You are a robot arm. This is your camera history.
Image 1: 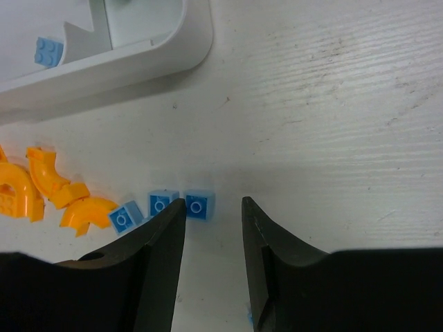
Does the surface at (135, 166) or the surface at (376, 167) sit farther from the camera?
The surface at (135, 166) is farther.

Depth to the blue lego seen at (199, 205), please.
It's roughly 6.3 inches from the lens.

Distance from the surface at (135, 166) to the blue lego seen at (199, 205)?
About 2.0 inches, straight-line.

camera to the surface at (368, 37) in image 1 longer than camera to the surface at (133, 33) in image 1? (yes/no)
No.

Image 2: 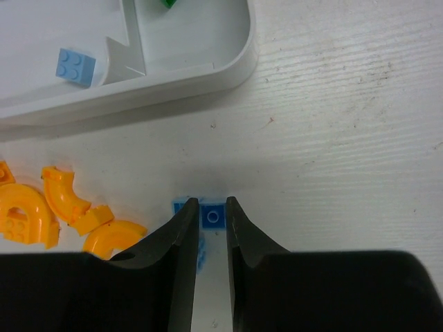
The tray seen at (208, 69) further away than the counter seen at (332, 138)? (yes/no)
No.

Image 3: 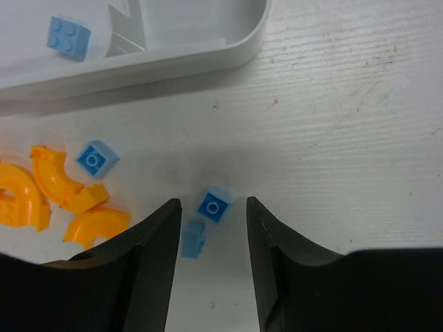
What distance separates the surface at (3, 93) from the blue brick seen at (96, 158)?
I get 2.0 inches.

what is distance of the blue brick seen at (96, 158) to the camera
About 6.0 inches from the camera.

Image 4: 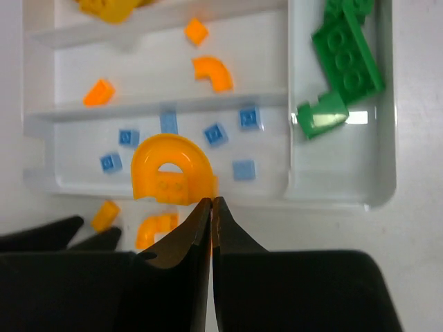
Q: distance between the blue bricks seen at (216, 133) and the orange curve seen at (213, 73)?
That's roughly 2.1 inches.

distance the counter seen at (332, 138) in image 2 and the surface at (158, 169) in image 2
Roughly 4.0 inches.

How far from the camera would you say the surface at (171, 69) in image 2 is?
Looks like 6.1 inches.

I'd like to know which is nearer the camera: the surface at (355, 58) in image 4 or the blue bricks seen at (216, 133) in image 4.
The surface at (355, 58) in image 4, by the look of it.

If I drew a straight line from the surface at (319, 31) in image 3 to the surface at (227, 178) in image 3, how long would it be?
3.6 inches

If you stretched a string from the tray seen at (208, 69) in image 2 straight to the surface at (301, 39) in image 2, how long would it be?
Best guess: 2.5 inches.

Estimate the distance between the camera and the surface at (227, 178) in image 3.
Maybe 6.3 inches.

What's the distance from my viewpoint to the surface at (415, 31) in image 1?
Roughly 5.1 inches.

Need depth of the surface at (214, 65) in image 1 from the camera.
It's roughly 6.1 inches from the lens.

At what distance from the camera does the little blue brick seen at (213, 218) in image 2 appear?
About 6.3 inches from the camera.

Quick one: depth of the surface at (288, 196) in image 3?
Roughly 6.2 inches from the viewpoint.

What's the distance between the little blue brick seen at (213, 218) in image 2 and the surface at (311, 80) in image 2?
I get 3.7 inches.

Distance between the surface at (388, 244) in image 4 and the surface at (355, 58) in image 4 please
Straight line: 5.5 inches.

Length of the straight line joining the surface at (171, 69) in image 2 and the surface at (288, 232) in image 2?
Roughly 4.5 inches in a straight line.

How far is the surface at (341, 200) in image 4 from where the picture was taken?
It's about 8.4 inches away.

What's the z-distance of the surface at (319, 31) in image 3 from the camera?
Roughly 5.5 inches.

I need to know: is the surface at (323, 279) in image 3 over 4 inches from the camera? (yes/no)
No.

